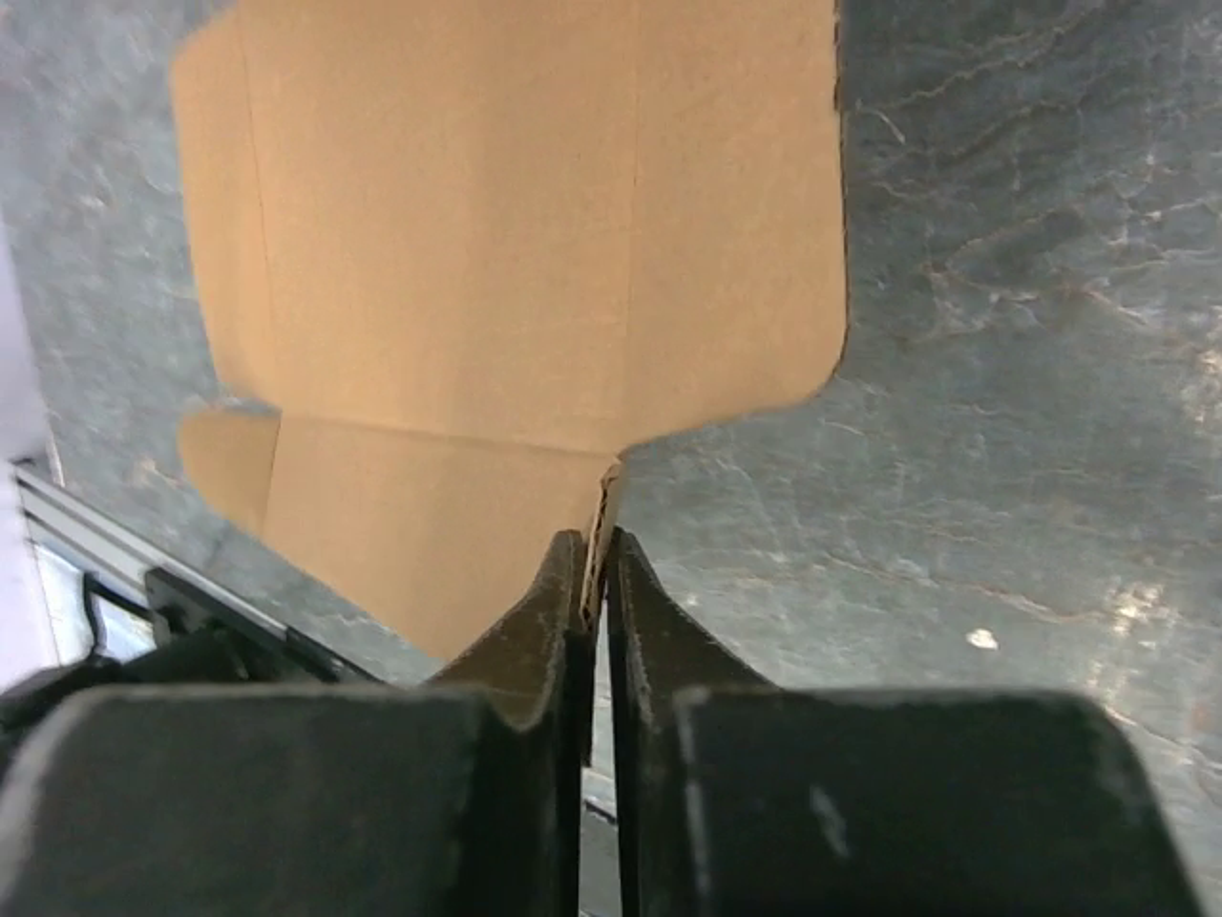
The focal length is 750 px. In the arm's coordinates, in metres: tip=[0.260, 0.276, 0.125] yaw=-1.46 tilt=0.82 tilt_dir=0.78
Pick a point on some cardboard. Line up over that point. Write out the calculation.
Cardboard: at (520, 239)
Going straight down, the gripper lands at: (791, 435)
Error right in the image ≈ -0.102 m
Error up in the image ≈ 0.061 m
Image right, in the arm's axes = (cos(yaw), sin(yaw)) = (cos(-1.46), sin(-1.46)) = (0.111, -0.994)
Image up, in the arm's axes = (-sin(yaw), cos(yaw)) = (0.994, 0.111)
Move = error right × image right + error up × image up = -0.102 × (0.111, -0.994) + 0.061 × (0.994, 0.111) = (0.049, 0.108) m
New position = tip + move = (0.260, 0.276) + (0.049, 0.108) = (0.309, 0.384) m
Distance to move = √(0.049² + 0.108²) = 0.119 m
Lined up already (within 0.02 m)? 0.119 ≥ 0.02, so no
